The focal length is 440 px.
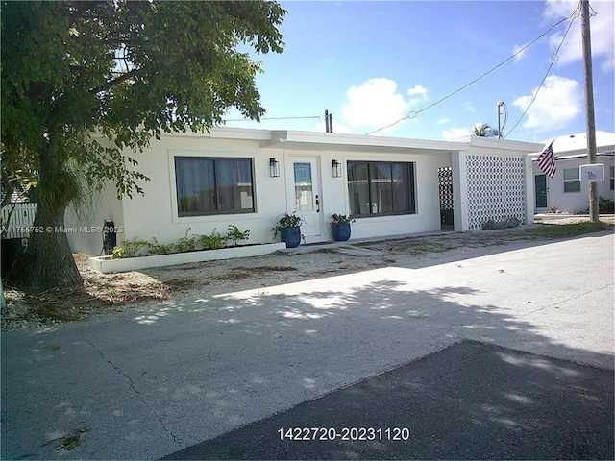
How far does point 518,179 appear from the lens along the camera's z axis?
57.7ft

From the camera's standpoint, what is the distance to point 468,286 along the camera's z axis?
6.72 meters

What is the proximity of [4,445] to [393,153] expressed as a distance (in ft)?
44.2

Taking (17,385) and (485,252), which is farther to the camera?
(485,252)

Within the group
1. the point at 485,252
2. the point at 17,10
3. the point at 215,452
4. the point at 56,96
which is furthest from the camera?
the point at 485,252

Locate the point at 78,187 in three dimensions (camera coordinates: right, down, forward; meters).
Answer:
(-3.88, -0.72, 7.52)

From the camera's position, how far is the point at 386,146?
13297 mm

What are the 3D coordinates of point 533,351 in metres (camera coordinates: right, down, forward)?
(1.98, 1.06, 3.88)

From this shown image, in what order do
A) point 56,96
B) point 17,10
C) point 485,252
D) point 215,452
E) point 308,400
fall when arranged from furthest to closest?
1. point 485,252
2. point 56,96
3. point 17,10
4. point 308,400
5. point 215,452

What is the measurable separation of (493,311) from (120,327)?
442 centimetres

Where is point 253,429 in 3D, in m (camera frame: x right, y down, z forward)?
(-0.34, 1.25, 2.79)

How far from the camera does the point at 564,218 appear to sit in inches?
781

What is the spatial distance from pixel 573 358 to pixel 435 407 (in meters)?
1.55

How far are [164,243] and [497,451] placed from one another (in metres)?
9.28

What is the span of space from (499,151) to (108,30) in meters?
14.2

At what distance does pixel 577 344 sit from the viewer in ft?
13.3

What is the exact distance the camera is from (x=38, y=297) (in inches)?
264

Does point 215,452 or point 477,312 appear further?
point 477,312

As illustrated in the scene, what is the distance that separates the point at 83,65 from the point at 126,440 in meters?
5.45

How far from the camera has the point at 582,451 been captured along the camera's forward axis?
2.46 metres

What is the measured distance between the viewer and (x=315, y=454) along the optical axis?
8.30 ft

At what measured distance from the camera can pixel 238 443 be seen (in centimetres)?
265
